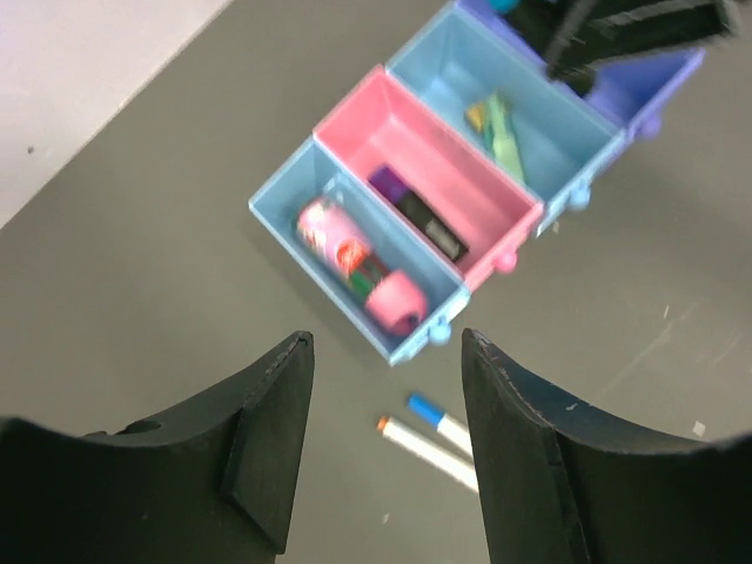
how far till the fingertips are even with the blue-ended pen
70 mm.

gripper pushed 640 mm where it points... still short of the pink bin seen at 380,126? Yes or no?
No.

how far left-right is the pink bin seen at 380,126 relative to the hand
Left by 6 mm.

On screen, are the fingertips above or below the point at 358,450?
Above.

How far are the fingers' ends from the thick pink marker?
203 mm.

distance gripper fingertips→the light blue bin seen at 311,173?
266 mm.

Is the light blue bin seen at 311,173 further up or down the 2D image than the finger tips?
Up.

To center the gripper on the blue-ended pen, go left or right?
Right.

